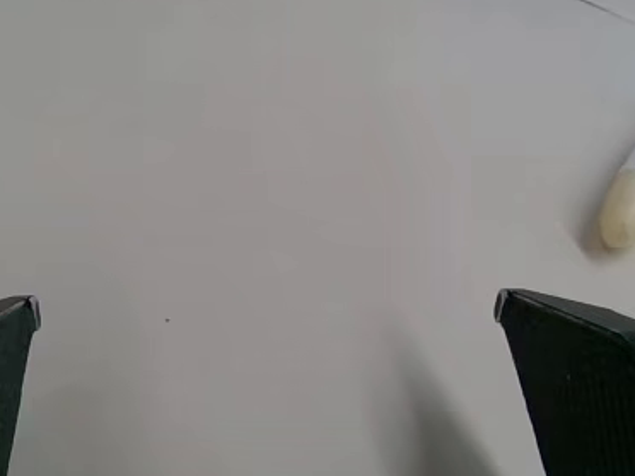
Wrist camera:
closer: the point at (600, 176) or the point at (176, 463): the point at (176, 463)
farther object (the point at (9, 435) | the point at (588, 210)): the point at (588, 210)
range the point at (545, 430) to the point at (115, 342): 2.8 inches
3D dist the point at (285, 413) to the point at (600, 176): 5.5 inches
